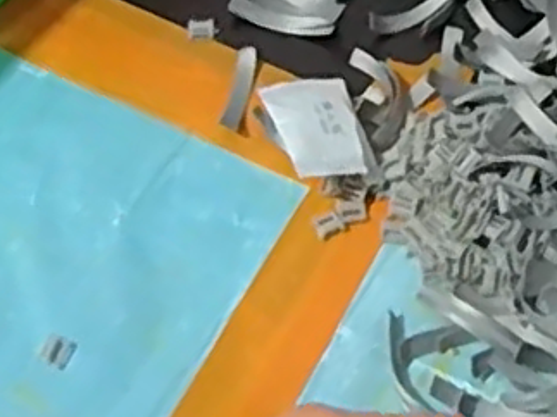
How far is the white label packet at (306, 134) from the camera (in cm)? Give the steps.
Opposite edges: (298, 79), (330, 177)
True size: about 4.7 cm
Size in pixels = sqrt((330 - 298)^2 + (177 - 79)^2) = 103 px
Focal length: about 1010 px
Distance from the camera = focal length * true size / size in pixels = 1010 * 4.7 / 103 = 46.1 cm
